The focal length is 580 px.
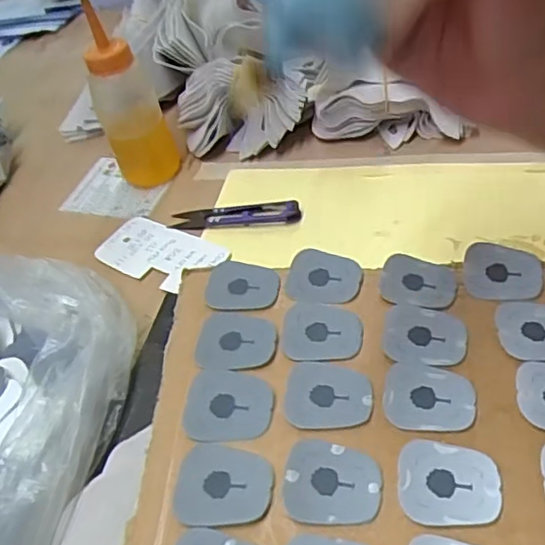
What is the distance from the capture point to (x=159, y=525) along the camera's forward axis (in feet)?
0.75

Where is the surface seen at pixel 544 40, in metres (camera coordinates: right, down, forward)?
(0.090, -0.077, 0.192)

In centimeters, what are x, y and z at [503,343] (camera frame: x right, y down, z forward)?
(10.9, 3.4, 27.4)

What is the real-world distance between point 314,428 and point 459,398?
0.213 ft

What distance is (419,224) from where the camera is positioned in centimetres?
39.7

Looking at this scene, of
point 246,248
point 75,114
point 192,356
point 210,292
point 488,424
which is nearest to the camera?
point 488,424

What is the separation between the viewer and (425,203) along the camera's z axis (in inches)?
15.97

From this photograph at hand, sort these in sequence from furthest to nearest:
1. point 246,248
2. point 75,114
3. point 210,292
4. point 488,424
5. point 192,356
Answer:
point 75,114
point 246,248
point 210,292
point 192,356
point 488,424

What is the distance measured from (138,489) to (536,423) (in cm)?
17.0

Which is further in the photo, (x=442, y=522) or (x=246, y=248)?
(x=246, y=248)

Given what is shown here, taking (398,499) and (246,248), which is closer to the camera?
(398,499)

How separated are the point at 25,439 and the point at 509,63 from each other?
25.9 centimetres

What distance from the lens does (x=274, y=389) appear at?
0.870 ft

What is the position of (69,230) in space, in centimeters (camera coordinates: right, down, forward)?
(-16.7, -3.5, 47.6)

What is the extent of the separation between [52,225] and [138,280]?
0.12m

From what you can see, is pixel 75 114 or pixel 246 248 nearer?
pixel 246 248

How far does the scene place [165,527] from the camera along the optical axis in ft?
0.75

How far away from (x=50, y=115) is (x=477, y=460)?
56.0 centimetres

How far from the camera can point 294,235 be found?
0.42 m

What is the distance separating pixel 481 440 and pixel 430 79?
5.82 inches

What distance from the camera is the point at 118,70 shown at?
1.425 feet

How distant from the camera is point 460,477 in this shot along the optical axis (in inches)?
9.09

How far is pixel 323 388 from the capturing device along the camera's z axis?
0.866 ft
